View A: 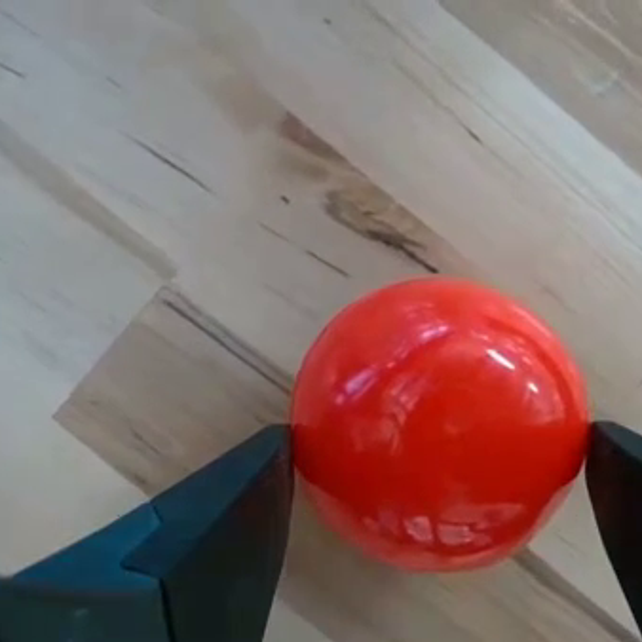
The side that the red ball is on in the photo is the right.
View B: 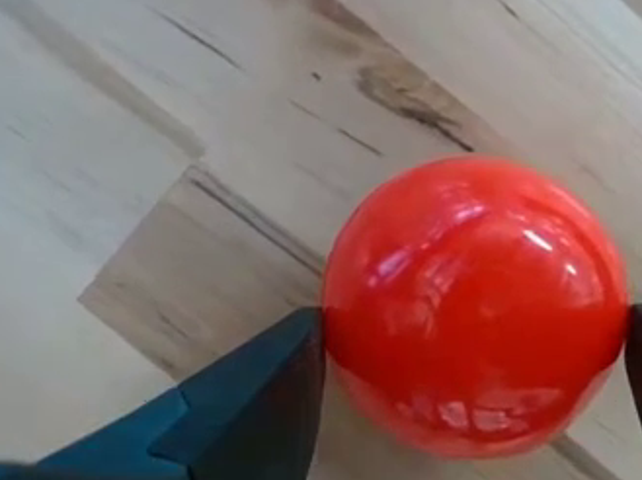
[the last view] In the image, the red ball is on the right.
